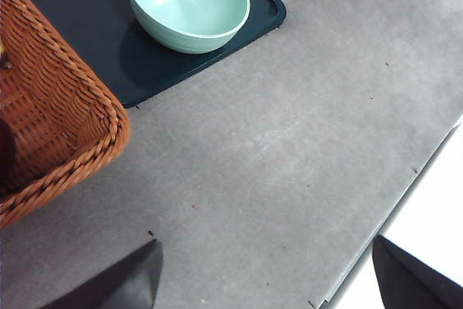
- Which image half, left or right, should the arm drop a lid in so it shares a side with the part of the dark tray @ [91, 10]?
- left
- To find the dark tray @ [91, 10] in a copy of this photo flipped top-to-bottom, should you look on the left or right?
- left
